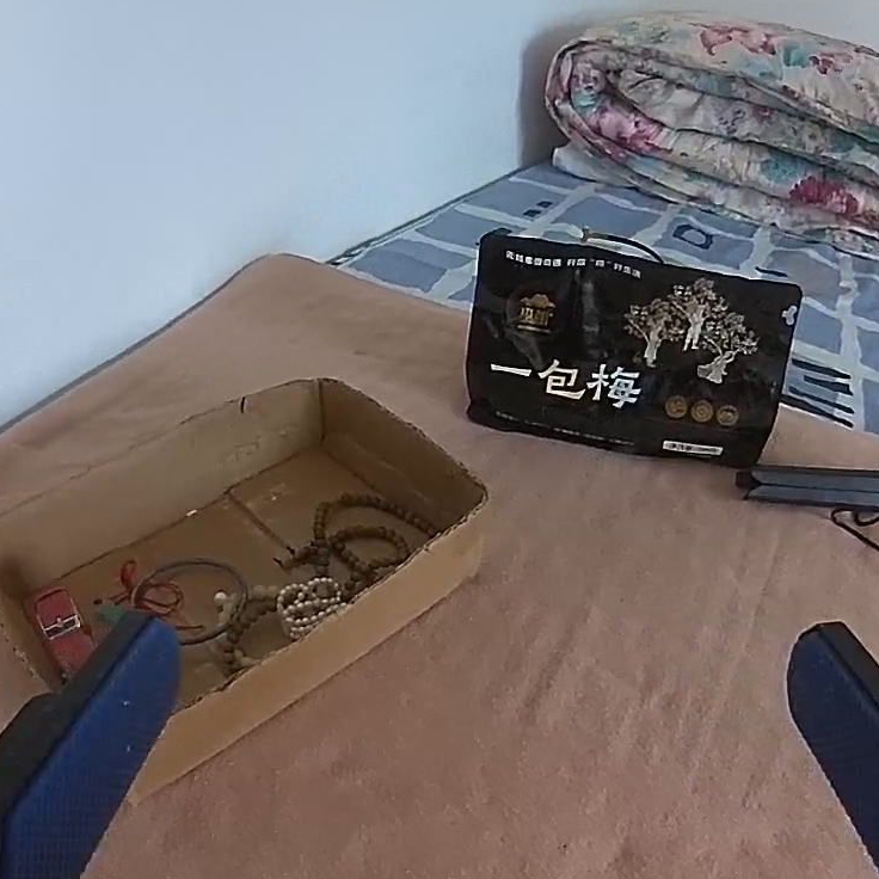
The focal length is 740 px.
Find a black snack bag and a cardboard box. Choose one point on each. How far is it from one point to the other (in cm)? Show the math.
Black snack bag: at (601, 345), depth ≈ 53.3 cm
Cardboard box: at (229, 486), depth ≈ 47.3 cm
Offset in the image plane ≈ 27.5 cm
Depth offset = 53.3 - 47.3 = 6.0 cm
Straight-line distance = √(offset in the image plane² + depth offset²) = √(27.5² + 6.0²) = 28.1 cm
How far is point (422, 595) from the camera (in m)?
0.393
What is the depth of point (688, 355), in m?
0.522
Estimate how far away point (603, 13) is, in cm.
138.1
